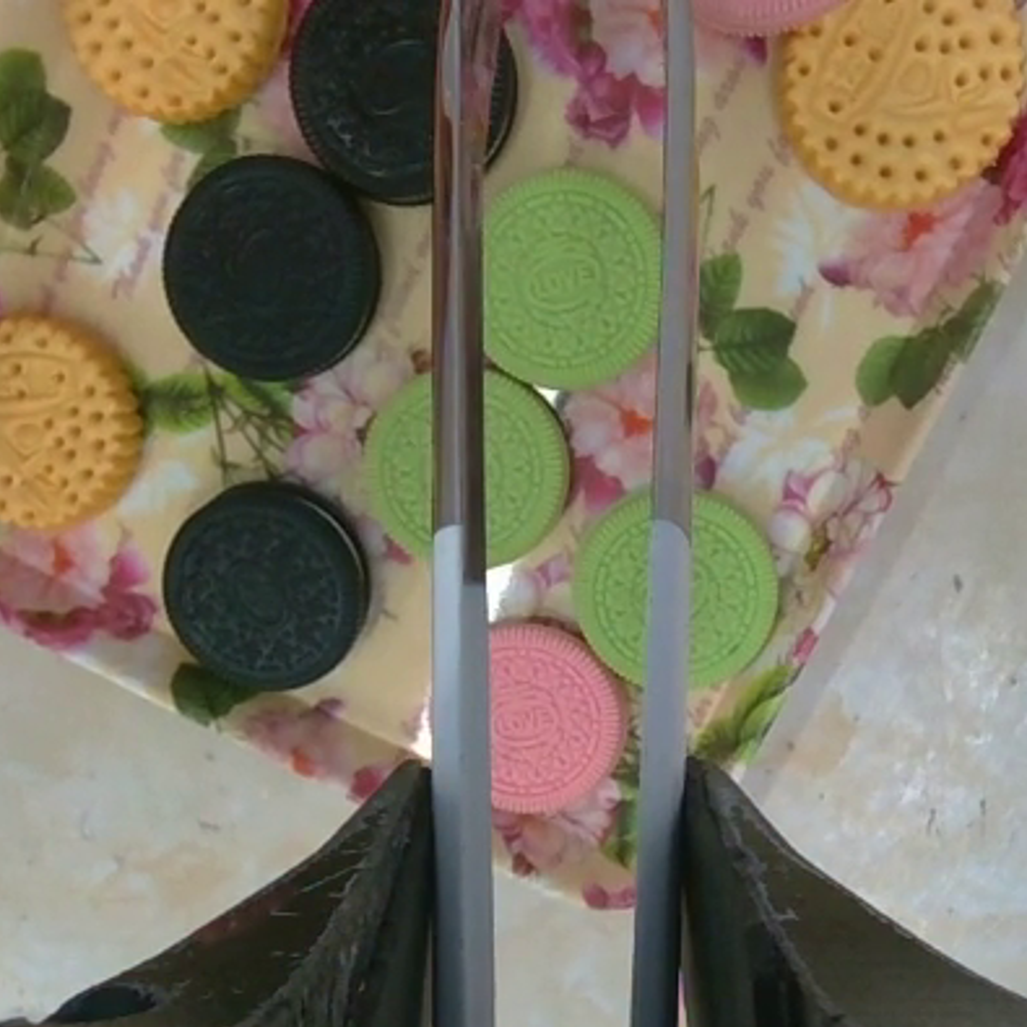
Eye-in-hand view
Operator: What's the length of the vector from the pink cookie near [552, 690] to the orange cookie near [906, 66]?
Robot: 14.6 cm
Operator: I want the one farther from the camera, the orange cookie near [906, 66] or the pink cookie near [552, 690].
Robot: the pink cookie
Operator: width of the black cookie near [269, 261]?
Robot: 4.6 cm
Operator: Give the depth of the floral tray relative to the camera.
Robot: 23.6 cm
